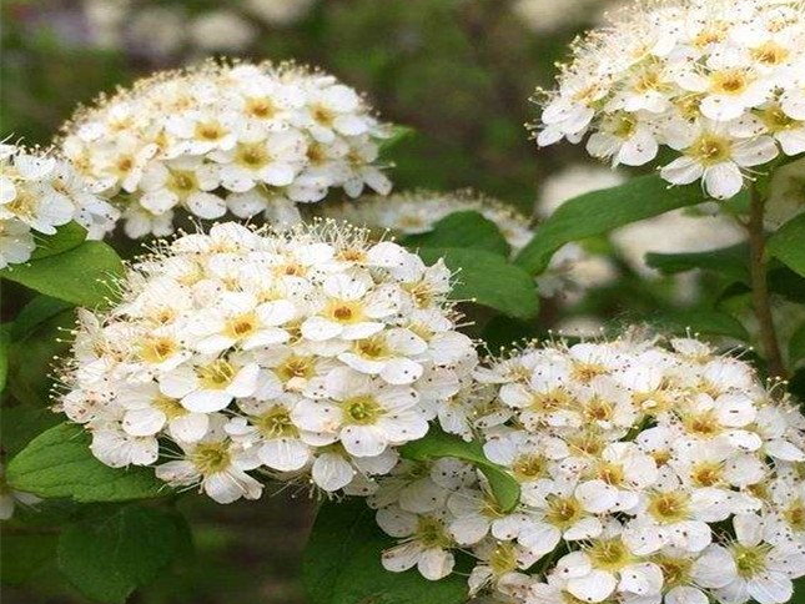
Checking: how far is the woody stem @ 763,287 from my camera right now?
22 cm
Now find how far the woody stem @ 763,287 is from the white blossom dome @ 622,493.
4 cm
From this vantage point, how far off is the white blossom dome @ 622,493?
18 cm
